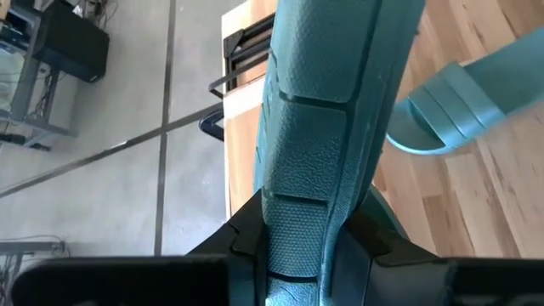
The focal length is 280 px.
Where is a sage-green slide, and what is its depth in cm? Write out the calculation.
Pixel: (474, 93)
Opposite edges: (454, 63), (490, 127)
Size in the image = √((490 − 454)² + (127 − 63)²) = 73 px
Real size ≈ 9.6 cm
Depth = focal length × real size ÷ size in the image = 280 × 9.6 ÷ 73 = 36.8 cm
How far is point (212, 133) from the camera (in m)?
0.66
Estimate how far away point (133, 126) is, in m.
2.47
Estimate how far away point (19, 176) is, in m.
3.40
